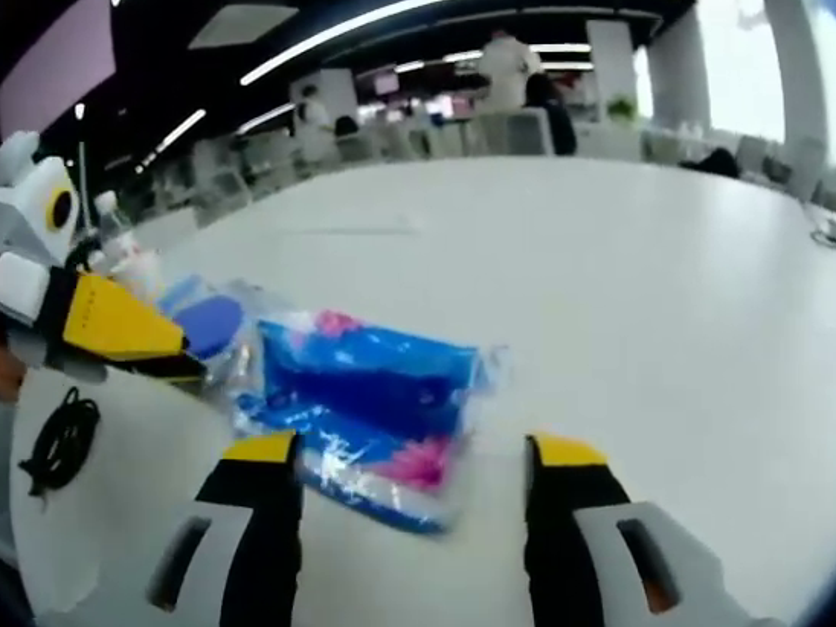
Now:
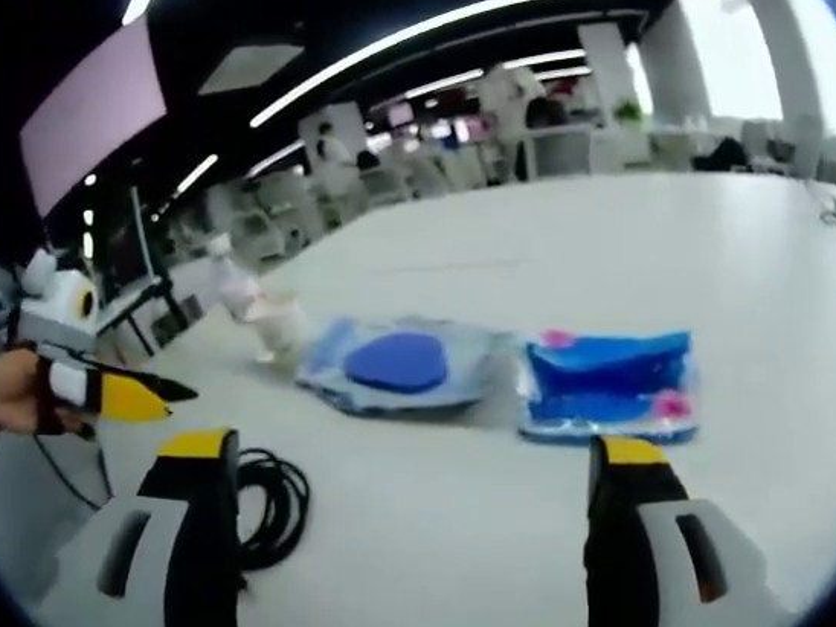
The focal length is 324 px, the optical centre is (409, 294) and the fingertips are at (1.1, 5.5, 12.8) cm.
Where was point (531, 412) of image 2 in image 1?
[242, 407]
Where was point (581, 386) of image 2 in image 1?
[317, 392]
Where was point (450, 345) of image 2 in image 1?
[250, 314]
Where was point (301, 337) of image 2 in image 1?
[149, 292]
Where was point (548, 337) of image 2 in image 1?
[321, 321]
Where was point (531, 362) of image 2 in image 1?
[264, 347]
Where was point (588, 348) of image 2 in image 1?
[358, 344]
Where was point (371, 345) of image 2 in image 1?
[197, 305]
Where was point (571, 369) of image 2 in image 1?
[304, 368]
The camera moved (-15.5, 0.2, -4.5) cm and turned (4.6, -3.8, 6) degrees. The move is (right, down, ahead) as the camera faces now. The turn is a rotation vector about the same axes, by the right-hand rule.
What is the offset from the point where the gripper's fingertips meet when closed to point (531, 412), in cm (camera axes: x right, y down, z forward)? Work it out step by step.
Same point in image 1: (242, 407)
Lens distortion: too large to triangulate
Depth by eye ~ 19.8 cm
Right of the camera ~ 8.3 cm
Down from the camera ~ 8.0 cm
Offset = (right, down, depth) - fingertips = (8.3, 8.0, 19.8) - (1.1, 5.5, 12.8) = (7.2, 2.5, 7.0) cm
Would the fingertips close on that exact spot? no
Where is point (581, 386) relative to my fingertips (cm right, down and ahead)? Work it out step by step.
Same point in image 1: (317, 392)
Lens distortion: too large to triangulate
Depth by eye ~ 20.1 cm
Right of the camera ~ 12.3 cm
Down from the camera ~ 6.6 cm
Offset = (right, down, depth) - fingertips = (12.3, 6.6, 20.1) - (1.1, 5.5, 12.8) = (11.2, 1.1, 7.3) cm
Would the fingertips close on that exact spot? no
